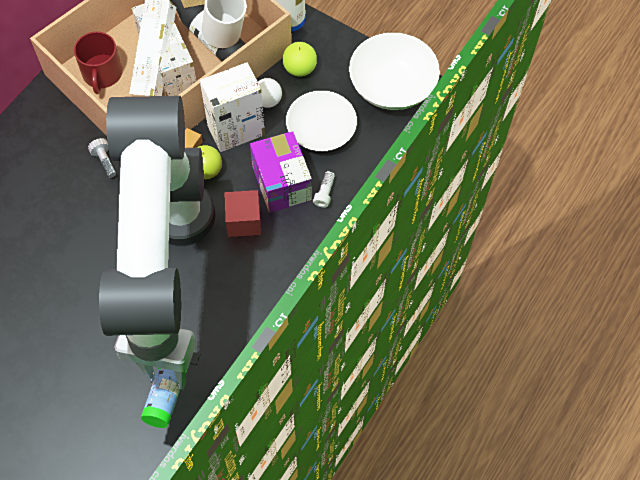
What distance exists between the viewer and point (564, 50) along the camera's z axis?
10.310ft

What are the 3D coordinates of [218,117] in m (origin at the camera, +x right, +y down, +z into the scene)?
(-0.186, -0.225, 1.871)

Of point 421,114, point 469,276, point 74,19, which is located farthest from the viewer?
point 469,276

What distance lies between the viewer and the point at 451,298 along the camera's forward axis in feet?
9.13

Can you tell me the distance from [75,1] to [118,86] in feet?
1.54

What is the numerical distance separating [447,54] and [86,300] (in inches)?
65.73

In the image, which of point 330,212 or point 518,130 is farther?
point 518,130

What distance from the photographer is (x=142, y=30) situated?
195.9 centimetres

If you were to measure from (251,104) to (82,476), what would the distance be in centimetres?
72.1

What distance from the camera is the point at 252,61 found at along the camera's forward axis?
2.00 meters

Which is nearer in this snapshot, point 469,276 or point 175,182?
point 175,182

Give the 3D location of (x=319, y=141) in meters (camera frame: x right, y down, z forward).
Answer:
(-0.001, -0.192, 1.986)

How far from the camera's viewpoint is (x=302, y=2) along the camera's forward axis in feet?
6.71

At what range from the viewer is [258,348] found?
1.22 metres

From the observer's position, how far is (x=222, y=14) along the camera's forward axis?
6.623ft

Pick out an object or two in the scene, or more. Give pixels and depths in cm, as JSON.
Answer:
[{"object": "bowl", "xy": [394, 71], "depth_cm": 205.8}, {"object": "box", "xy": [281, 172], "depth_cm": 186.1}]

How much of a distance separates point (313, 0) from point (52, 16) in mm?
1085

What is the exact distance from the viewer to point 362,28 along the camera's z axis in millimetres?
3174
